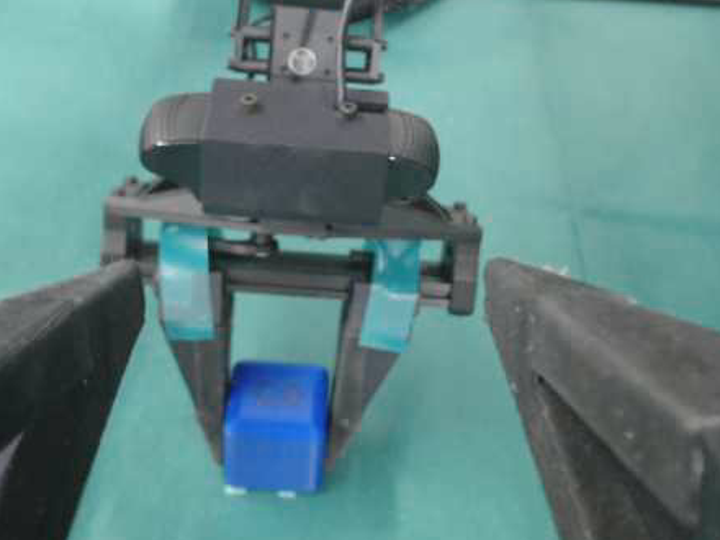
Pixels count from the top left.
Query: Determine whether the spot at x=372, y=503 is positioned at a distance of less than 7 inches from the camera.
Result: no
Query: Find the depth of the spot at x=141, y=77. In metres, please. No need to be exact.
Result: 0.63 metres
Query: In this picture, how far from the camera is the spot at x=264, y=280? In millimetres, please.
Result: 373 millimetres
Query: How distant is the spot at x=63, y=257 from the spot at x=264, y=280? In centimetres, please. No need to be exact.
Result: 18 centimetres
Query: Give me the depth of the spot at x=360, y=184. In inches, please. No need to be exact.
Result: 12 inches
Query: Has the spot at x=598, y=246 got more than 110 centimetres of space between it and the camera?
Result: no
